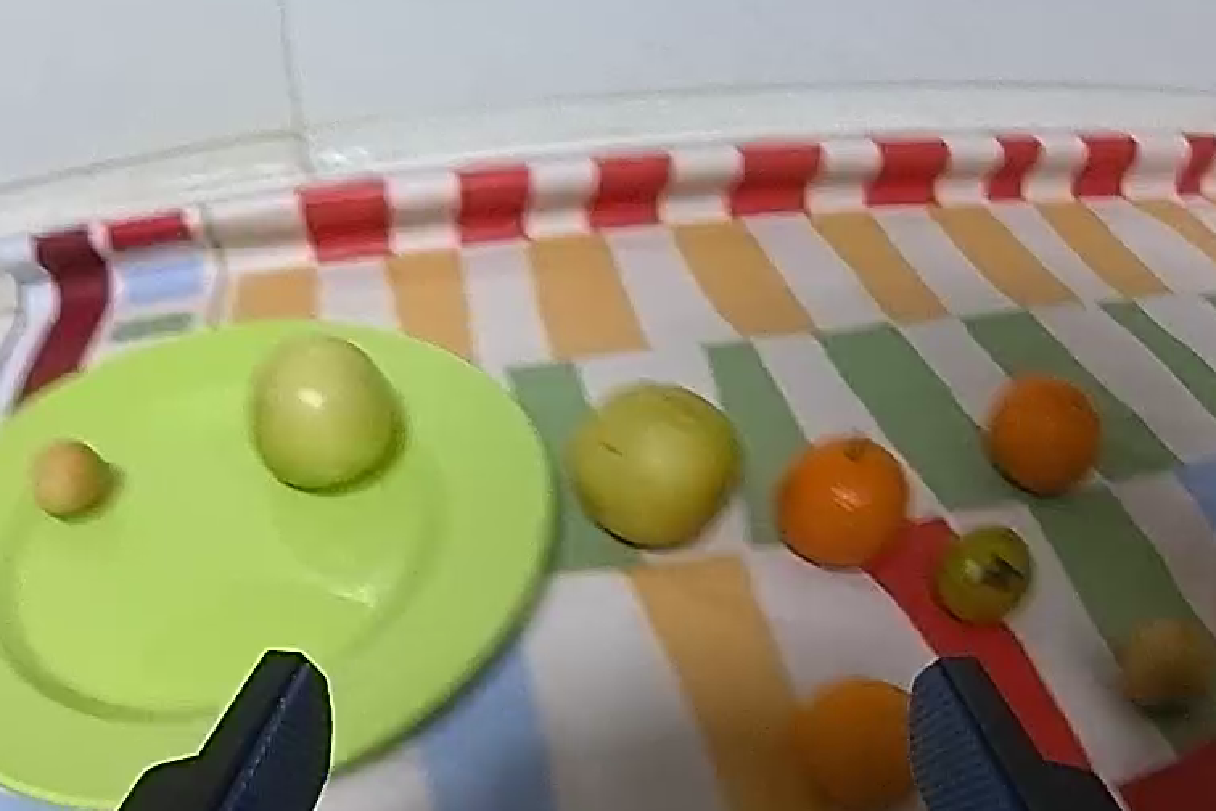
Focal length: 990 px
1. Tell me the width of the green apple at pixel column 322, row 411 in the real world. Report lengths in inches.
approximately 1.9 in
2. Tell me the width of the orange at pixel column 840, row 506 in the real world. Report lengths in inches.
approximately 1.5 in
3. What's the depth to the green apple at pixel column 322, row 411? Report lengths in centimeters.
approximately 30.1 cm
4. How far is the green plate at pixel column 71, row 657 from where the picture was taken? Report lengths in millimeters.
approximately 254 mm
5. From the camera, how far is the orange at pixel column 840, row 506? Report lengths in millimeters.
approximately 281 mm
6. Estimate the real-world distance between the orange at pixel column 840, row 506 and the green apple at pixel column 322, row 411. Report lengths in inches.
approximately 6.3 in
